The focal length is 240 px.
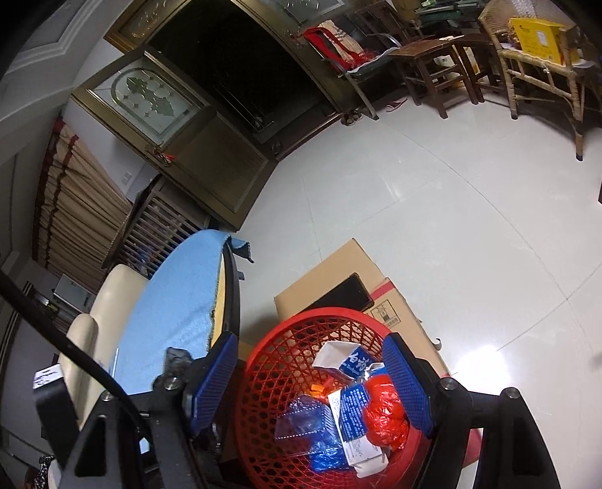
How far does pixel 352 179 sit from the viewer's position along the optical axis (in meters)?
1.49

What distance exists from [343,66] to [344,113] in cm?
66.7

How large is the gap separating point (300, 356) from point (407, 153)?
1363 millimetres

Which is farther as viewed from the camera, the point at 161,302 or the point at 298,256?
the point at 298,256

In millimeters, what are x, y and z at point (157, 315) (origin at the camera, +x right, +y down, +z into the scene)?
(-396, 184, 555)

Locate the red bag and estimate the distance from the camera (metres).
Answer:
(384, 415), 0.181 metres

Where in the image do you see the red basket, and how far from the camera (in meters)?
[272, 389], 0.292 meters

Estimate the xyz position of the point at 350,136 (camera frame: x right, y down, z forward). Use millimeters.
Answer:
(409, -927, 1880)

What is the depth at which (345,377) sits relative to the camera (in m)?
0.27

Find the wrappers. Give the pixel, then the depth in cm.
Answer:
(351,409), 23.3 cm

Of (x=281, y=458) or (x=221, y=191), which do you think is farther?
(x=221, y=191)

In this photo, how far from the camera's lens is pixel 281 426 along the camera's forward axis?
0.879ft

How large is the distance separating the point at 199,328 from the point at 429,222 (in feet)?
3.12

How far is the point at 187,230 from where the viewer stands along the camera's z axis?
7.157 feet

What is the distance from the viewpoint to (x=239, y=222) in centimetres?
212.9

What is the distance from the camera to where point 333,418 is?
0.26 meters

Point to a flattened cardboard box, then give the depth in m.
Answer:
[343,275], 0.459 m

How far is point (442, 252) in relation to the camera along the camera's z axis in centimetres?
81.5

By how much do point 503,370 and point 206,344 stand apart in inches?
30.35

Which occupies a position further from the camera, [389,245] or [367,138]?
[367,138]

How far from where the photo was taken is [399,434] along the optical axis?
0.16m
